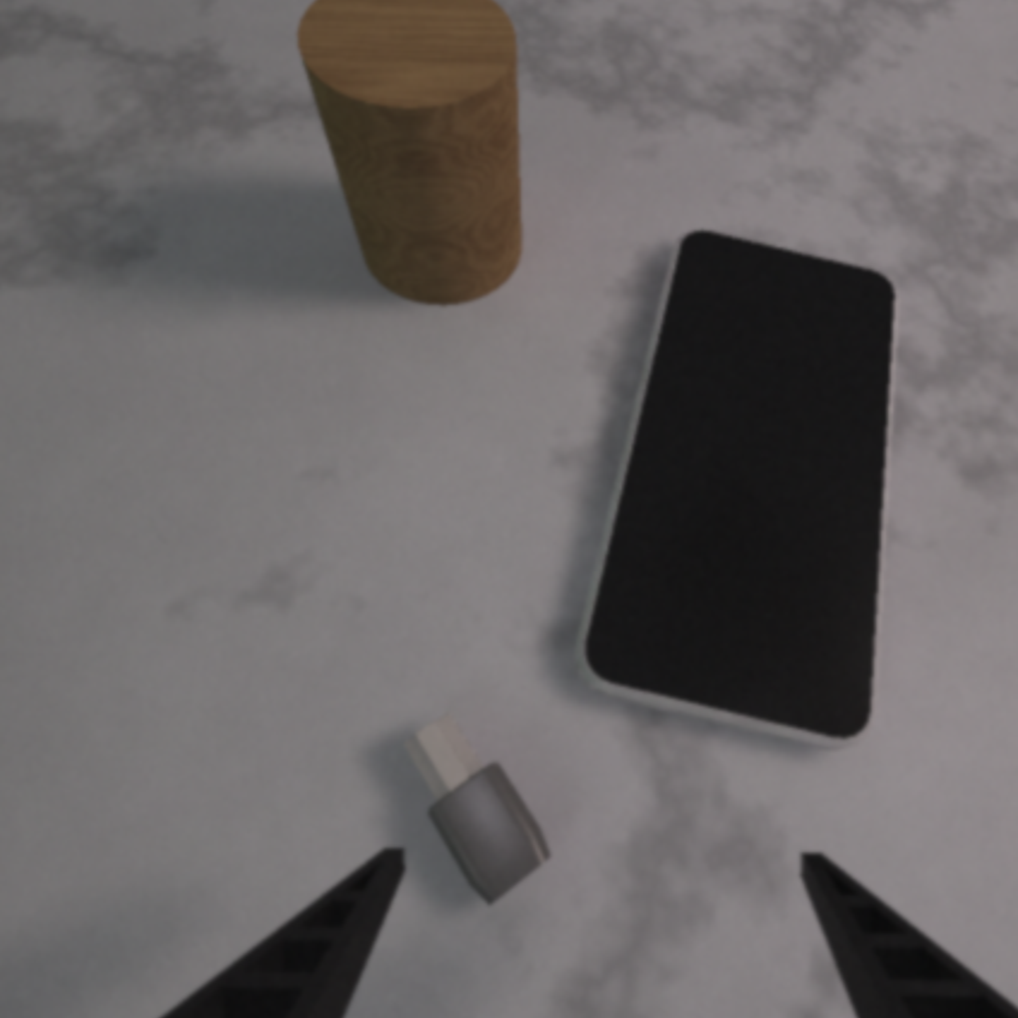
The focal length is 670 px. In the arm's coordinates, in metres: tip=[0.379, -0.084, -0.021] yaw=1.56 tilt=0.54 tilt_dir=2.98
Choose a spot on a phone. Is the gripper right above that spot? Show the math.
Phone: at (752, 498)
Spot straight below the gripper: (586, 851)
Error right in the picture: about 0.043 m
Error up in the picture: about 0.088 m
Picture right, in the arm's axes = (cos(yaw), sin(yaw)) = (cos(1.56), sin(1.56)) = (0.011, 1.000)
Picture up, in the arm's axes = (-sin(yaw), cos(yaw)) = (-1.000, 0.011)
Move = error right * picture right + error up * picture up = 0.043 * (0.011, 1.000) + 0.088 * (-1.000, 0.011) = (-0.088, 0.044) m
Target = tip + move = (0.379, -0.084) + (-0.088, 0.044) = (0.291, -0.040) m
Distance to move = sqrt((-0.088)^2 + 0.044^2) = 0.098 m
Lined up (within 0.02 m)? 0.098 >= 0.02, so no
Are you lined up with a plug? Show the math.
Plug: at (476, 812)
Spot straight below the gripper: (586, 851)
Error right in the picture: about -0.024 m
Error up in the picture: about 0.009 m
Picture right, in the arm's axes = (cos(yaw), sin(yaw)) = (cos(1.56), sin(1.56)) = (0.011, 1.000)
Picture up, in the arm's axes = (-sin(yaw), cos(yaw)) = (-1.000, 0.011)
Move = error right * picture right + error up * picture up = -0.024 * (0.011, 1.000) + 0.009 * (-1.000, 0.011) = (-0.009, -0.024) m
Target = tip + move = (0.379, -0.084) + (-0.009, -0.024) = (0.370, -0.108) m
Distance to move = sqrt((-0.009)^2 + (-0.024)^2) = 0.026 m
Lined up (within 0.02 m)? 0.026 >= 0.02, so no
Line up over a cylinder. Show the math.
Cylinder: at (421, 128)
Spot straight below the gripper: (586, 851)
Error right in the picture: about -0.046 m
Error up in the picture: about 0.155 m
Picture right, in the arm's axes = (cos(yaw), sin(yaw)) = (cos(1.56), sin(1.56)) = (0.011, 1.000)
Picture up, in the arm's axes = (-sin(yaw), cos(yaw)) = (-1.000, 0.011)
Move = error right * picture right + error up * picture up = -0.046 * (0.011, 1.000) + 0.155 * (-1.000, 0.011) = (-0.156, -0.044) m
Target = tip + move = (0.379, -0.084) + (-0.156, -0.044) = (0.223, -0.128) m
Distance to move = sqrt((-0.156)^2 + (-0.044)^2) = 0.162 m
Lined up already (within 0.02 m)? 0.162 >= 0.02, so no
